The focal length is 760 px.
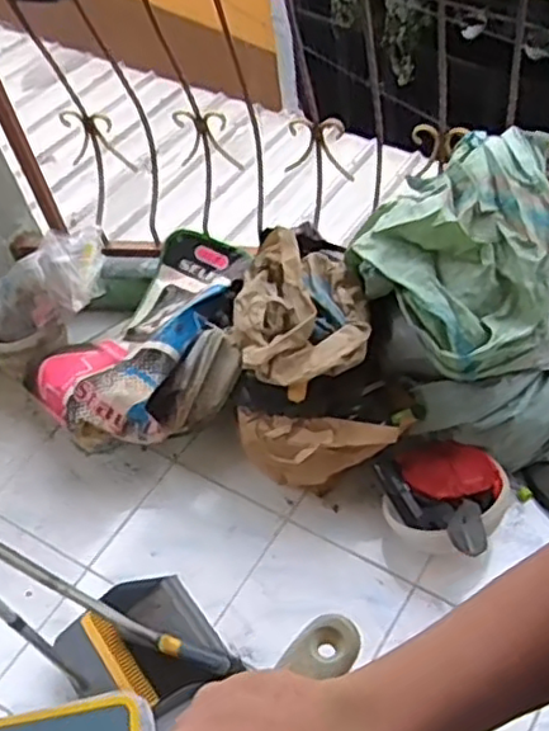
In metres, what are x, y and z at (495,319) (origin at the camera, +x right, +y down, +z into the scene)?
(0.390, -0.076, 1.339)

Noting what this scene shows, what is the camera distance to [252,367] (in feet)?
4.444

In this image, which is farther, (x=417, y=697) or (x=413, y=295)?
(x=413, y=295)

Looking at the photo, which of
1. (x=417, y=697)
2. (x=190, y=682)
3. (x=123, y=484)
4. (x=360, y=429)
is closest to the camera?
(x=417, y=697)

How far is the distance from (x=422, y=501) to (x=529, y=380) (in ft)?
1.010

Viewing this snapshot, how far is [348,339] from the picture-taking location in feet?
4.353

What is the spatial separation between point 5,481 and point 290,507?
61.2cm

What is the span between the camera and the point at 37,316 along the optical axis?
67.73 inches

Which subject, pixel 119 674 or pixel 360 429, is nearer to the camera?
pixel 119 674

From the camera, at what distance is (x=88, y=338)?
1.869 meters

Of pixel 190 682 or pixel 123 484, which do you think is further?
pixel 123 484

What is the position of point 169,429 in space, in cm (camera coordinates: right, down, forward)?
(-21.8, 14.1, 160.4)

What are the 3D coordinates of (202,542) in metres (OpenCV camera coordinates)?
(-0.146, 0.366, 1.533)

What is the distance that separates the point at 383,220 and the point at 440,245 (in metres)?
0.121

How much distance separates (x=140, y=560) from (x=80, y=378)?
0.389 meters

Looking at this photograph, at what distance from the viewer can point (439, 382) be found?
4.609 ft

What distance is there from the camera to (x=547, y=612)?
0.326m

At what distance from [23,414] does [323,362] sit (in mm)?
879

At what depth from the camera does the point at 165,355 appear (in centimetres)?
155.3

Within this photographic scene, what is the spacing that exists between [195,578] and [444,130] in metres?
1.016

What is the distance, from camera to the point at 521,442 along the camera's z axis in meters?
1.431

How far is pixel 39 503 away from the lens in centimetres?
161.5

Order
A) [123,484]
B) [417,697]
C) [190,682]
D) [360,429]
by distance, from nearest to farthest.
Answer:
[417,697], [190,682], [360,429], [123,484]
